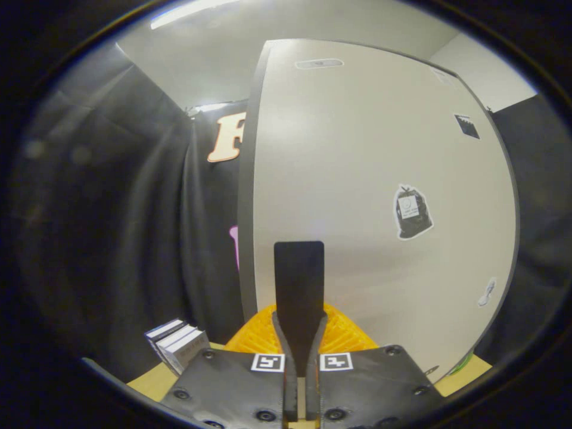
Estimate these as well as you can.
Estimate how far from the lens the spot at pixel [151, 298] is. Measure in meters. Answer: ~0.525 m.
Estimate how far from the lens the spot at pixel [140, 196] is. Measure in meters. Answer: ~0.567 m.
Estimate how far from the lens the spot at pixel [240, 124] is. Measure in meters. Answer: ~0.825 m.
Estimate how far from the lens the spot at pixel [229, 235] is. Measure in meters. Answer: ~0.761 m.
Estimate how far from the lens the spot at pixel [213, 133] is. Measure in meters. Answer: ~0.871 m.
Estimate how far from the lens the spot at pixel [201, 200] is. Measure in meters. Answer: ~0.783 m.
